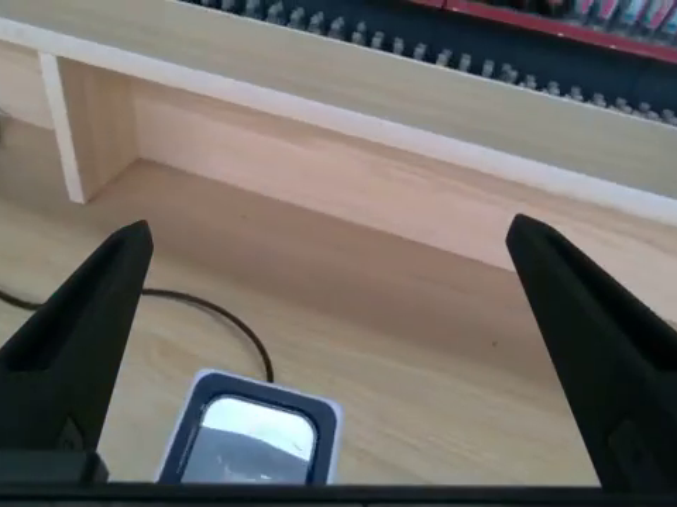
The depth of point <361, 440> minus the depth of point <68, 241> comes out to -7.6 cm.
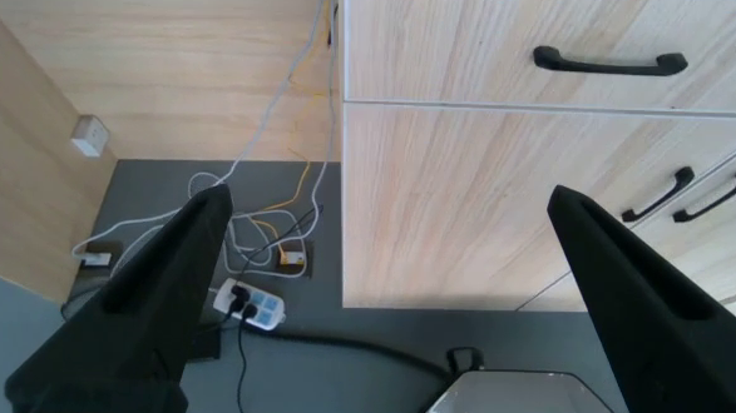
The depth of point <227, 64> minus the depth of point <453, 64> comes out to 54.5 cm.
